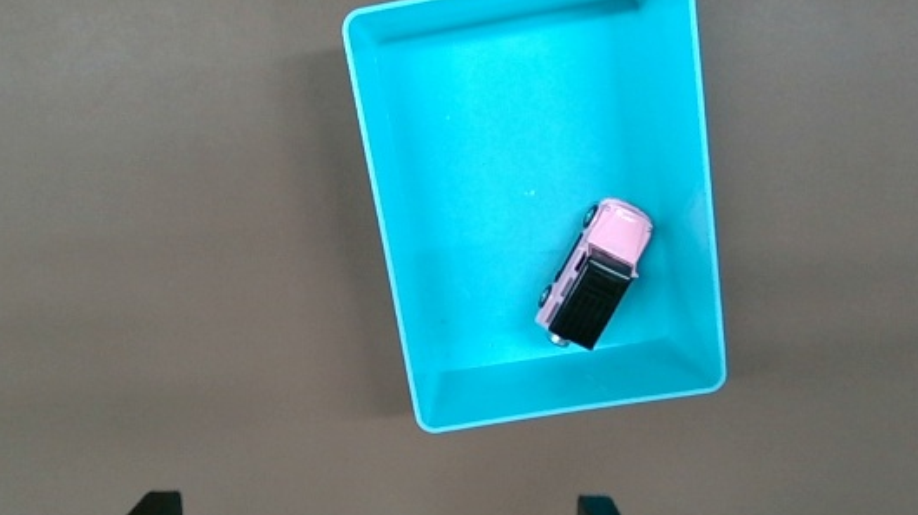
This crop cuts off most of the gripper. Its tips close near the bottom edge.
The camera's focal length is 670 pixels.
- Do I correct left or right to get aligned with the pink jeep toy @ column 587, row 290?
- Right
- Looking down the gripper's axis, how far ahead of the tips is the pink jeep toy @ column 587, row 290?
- 39.0 cm
